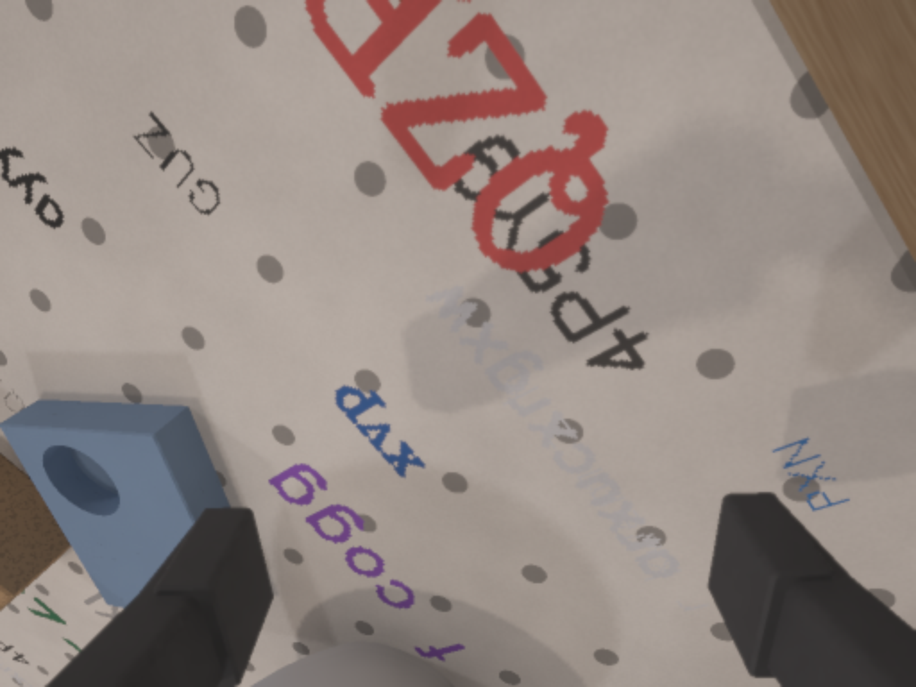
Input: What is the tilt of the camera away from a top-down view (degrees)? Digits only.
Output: 33
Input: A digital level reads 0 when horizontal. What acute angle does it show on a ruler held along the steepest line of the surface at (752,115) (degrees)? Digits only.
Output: 0
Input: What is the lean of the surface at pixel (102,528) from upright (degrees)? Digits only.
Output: 90
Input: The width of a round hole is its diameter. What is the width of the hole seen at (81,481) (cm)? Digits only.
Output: 2.5
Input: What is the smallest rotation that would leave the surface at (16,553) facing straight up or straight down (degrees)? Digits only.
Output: 90
